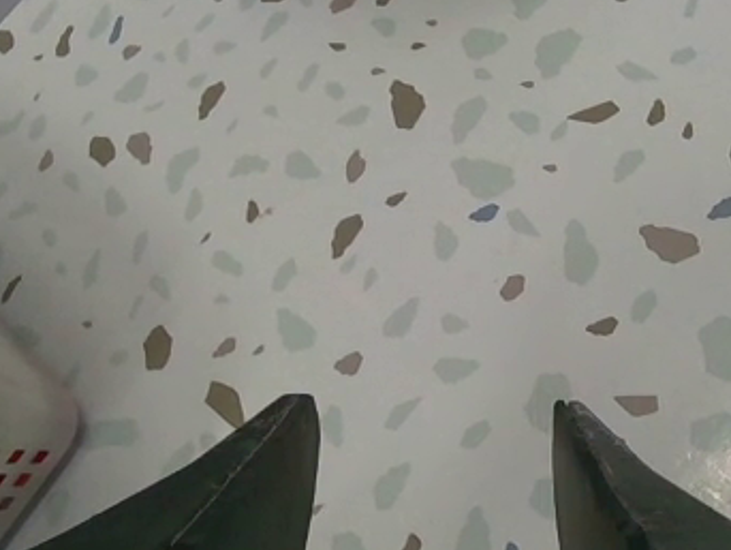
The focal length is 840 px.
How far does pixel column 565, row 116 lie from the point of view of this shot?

301 mm

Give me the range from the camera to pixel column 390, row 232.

318 mm

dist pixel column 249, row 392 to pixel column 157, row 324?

58 mm

